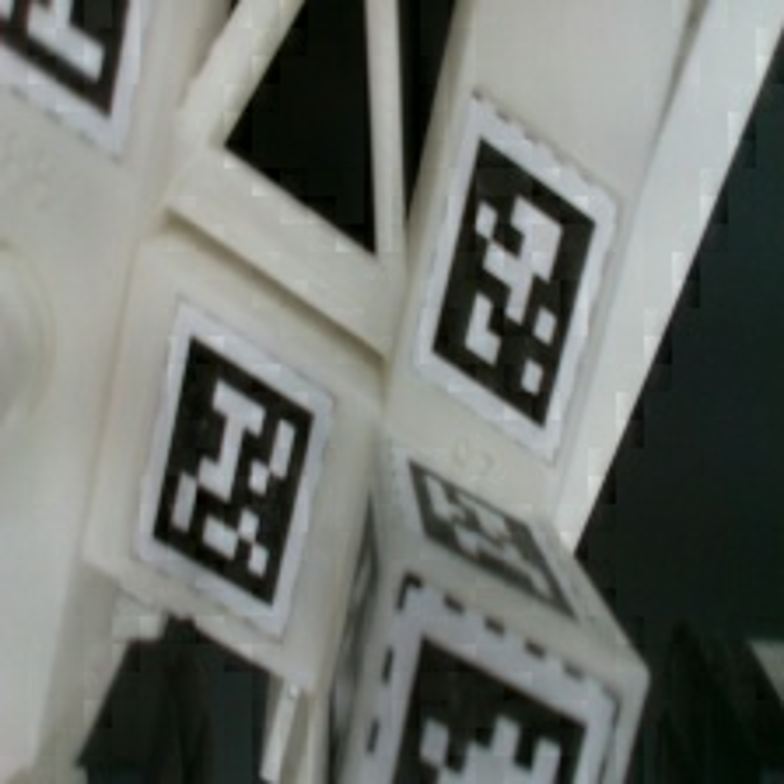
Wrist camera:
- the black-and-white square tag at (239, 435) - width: 25 millimetres
